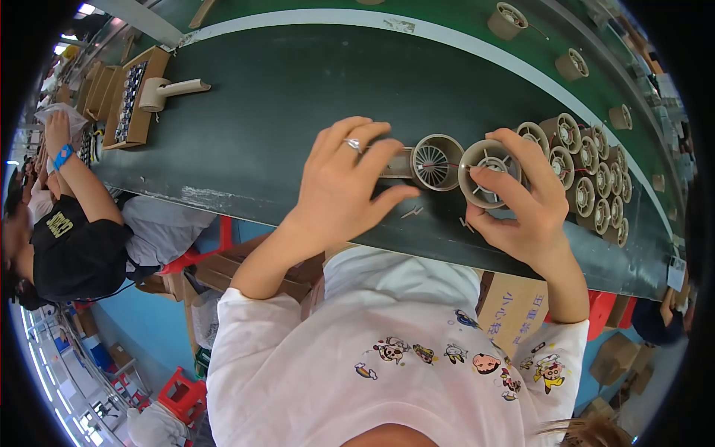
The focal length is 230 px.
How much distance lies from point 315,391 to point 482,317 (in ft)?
2.159

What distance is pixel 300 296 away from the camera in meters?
0.572

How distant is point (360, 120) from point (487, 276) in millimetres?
630

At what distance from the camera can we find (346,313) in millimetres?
286

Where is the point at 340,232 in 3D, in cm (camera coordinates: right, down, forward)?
(-1.2, 0.0, 20.4)

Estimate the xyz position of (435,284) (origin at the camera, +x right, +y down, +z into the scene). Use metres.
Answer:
(0.143, 0.091, 0.375)

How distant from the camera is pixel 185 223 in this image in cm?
60.8

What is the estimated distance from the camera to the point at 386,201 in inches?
8.09

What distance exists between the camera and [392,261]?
1.364ft

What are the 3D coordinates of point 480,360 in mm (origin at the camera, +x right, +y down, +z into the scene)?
(141, 143, 197)

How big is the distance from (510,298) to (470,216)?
25.14 inches

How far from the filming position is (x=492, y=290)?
605mm

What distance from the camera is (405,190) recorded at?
20.7 centimetres

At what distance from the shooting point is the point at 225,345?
214 mm

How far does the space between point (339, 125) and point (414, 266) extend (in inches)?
11.13

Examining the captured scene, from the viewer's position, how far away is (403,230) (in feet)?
0.905

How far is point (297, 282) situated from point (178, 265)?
0.529m
